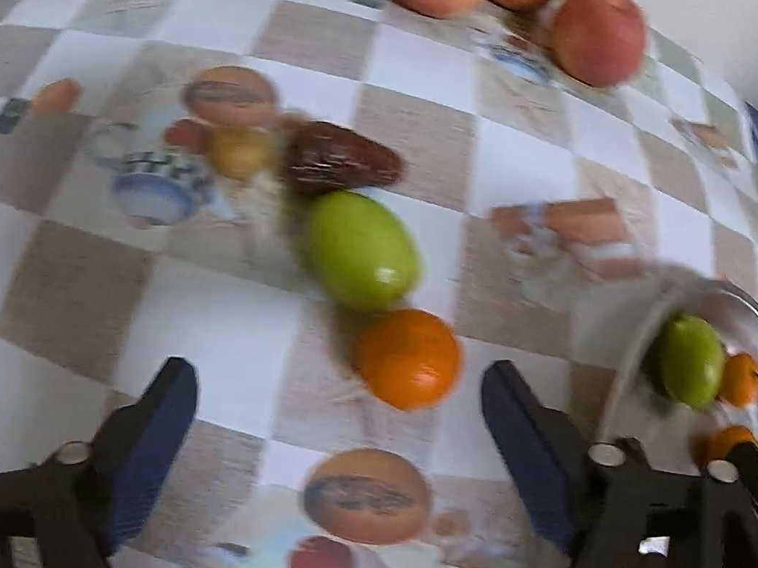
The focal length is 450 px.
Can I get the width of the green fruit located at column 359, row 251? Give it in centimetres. 4.0 cm
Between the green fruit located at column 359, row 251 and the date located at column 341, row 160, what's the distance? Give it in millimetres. 43 mm
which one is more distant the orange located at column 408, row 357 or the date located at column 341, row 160 the date
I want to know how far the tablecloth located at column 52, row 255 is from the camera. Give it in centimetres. 17.3 cm
